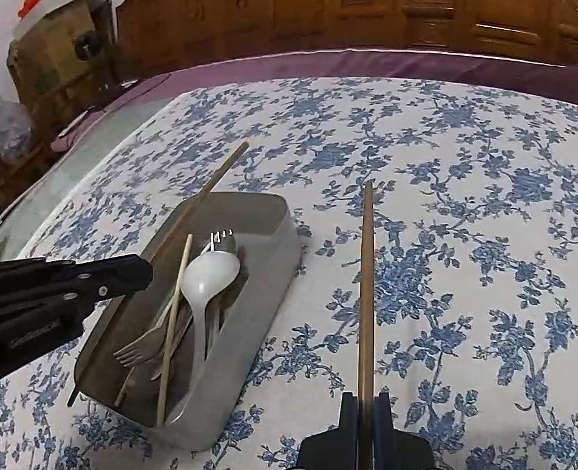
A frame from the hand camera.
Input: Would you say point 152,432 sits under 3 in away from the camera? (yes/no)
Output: no
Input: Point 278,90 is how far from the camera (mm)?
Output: 662
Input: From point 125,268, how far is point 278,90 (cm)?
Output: 54.8
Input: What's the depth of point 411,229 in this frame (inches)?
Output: 12.6
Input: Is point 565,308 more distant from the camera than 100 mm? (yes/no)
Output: yes
